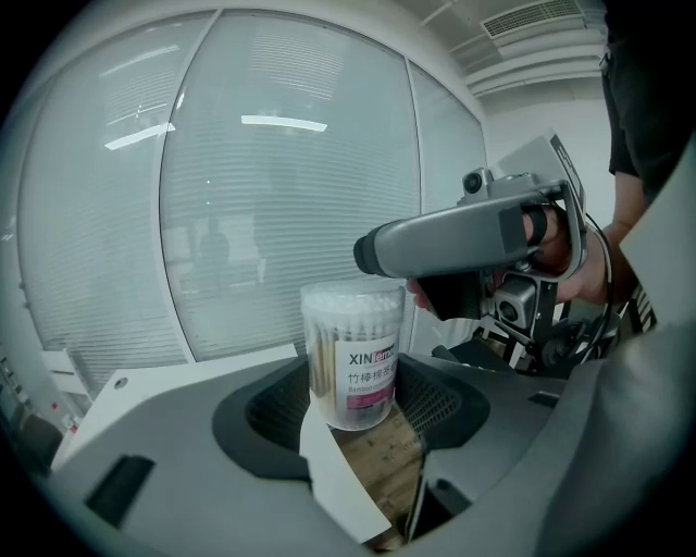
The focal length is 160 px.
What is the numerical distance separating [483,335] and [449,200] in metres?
1.621

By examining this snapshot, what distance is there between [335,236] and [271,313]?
0.366 metres

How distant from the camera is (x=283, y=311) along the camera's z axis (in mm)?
566

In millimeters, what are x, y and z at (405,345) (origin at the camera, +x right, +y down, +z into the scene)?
(337, 407, 918)

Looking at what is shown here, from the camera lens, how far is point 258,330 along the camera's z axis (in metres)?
0.536

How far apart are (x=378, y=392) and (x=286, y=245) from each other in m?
0.532

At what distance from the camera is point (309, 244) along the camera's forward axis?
1.836 ft

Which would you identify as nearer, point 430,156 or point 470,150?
point 430,156

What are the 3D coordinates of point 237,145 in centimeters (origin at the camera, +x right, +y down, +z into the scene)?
(-35.6, -42.6, 37.8)

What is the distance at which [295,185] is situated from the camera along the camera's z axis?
1.620 ft

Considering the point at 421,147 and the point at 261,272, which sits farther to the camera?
the point at 421,147

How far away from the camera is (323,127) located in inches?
18.82

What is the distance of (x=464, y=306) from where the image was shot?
0.125 m

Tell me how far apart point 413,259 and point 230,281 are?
57.4 cm

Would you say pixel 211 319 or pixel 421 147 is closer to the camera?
pixel 211 319

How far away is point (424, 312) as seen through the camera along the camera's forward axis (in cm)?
91.9

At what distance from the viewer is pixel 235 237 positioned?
44.9cm
